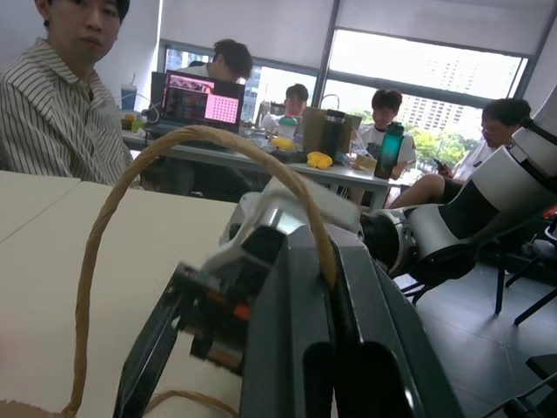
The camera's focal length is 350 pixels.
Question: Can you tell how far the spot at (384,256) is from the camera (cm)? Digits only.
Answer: 34.0

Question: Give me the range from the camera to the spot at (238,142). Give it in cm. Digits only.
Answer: 7.8

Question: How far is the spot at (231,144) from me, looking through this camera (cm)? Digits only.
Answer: 7.8

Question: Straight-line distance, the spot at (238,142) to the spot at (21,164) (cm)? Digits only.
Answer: 86.2

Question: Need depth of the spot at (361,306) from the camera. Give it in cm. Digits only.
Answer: 6.2

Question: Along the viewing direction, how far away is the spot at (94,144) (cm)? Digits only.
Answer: 85.4

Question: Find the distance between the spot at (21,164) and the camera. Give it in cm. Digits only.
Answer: 74.3

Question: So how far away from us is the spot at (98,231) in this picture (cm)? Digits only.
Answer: 11.3

